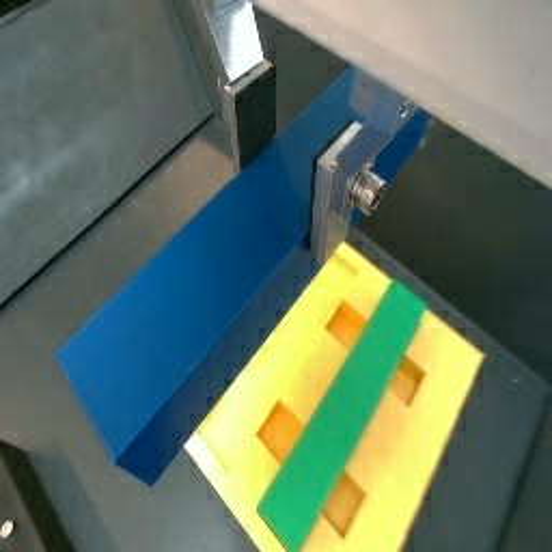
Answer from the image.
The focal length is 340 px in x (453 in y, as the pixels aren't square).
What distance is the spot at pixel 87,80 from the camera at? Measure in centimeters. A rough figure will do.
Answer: About 46 centimeters from the camera.
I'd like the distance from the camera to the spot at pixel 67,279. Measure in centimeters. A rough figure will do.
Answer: Around 44 centimeters.
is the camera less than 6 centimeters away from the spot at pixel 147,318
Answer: No
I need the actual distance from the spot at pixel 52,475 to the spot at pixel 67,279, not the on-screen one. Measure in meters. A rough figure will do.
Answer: ~0.18 meters
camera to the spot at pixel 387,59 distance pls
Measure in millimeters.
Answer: Maybe 69 millimeters.
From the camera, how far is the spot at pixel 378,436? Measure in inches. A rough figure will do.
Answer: Estimated at 11 inches.
